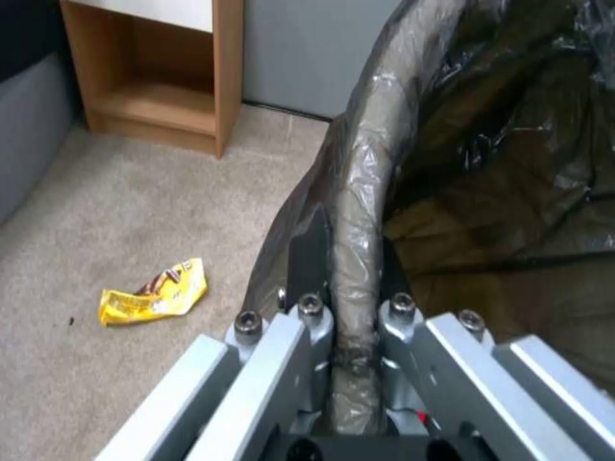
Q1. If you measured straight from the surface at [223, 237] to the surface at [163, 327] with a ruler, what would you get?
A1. ~20.8 cm

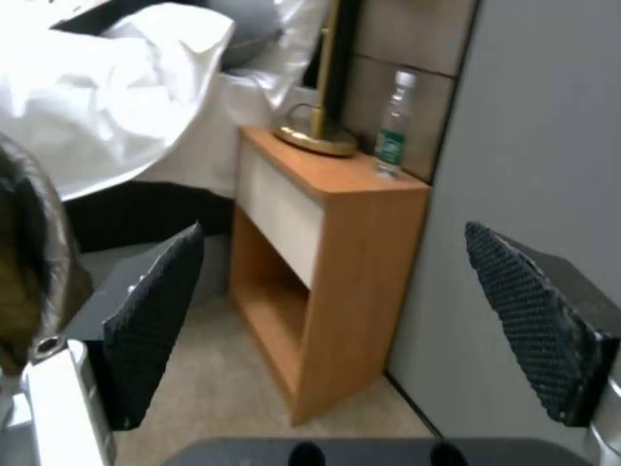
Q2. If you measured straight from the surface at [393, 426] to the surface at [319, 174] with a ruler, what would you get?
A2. ~49.7 cm

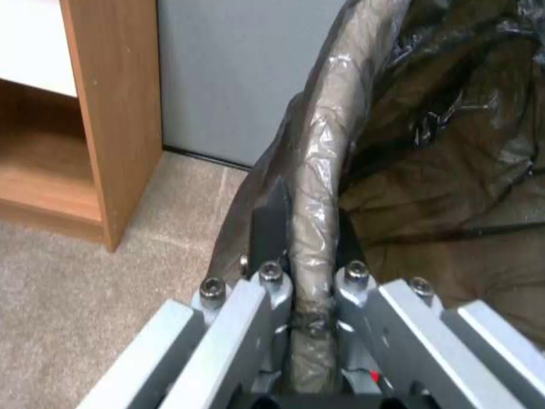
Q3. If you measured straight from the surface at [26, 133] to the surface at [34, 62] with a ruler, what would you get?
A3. ~33.4 cm

